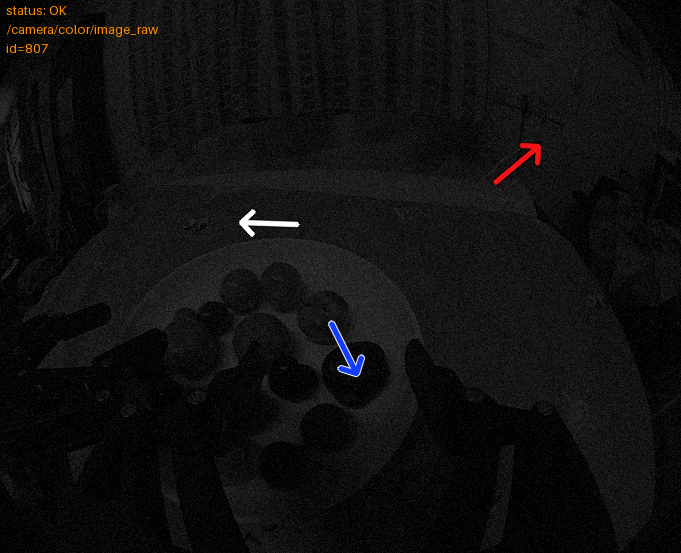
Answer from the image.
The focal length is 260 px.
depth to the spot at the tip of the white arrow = 36.3 centimeters.
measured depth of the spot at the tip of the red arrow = 68.1 centimeters.
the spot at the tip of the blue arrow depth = 15.7 centimeters.
